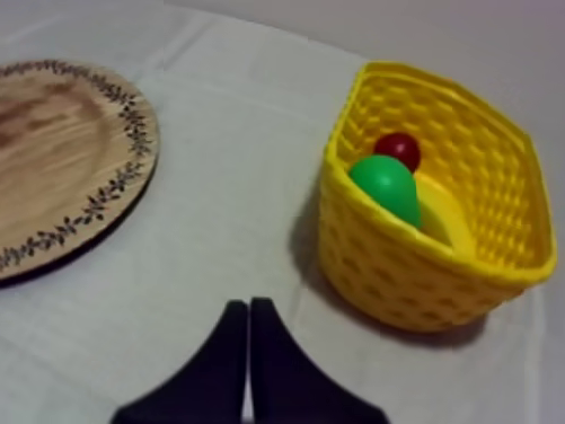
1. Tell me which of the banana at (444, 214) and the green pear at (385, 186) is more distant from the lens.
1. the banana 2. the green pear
1
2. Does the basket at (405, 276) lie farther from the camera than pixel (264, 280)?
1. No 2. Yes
1
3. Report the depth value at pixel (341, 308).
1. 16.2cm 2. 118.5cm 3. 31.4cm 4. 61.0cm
3
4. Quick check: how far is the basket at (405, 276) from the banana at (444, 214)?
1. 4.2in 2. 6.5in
2
